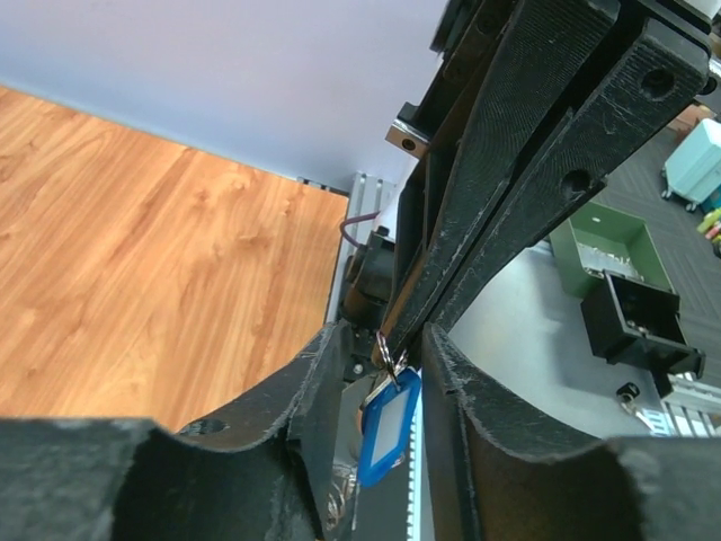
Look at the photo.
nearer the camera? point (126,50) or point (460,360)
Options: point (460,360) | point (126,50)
point (460,360)

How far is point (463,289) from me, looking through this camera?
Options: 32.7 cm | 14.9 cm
14.9 cm

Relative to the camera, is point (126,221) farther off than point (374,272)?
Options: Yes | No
Yes

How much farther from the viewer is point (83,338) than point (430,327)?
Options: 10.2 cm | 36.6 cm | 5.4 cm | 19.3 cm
36.6 cm

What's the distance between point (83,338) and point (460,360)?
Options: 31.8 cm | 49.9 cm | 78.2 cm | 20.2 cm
49.9 cm

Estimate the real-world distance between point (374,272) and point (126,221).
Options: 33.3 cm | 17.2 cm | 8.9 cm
33.3 cm

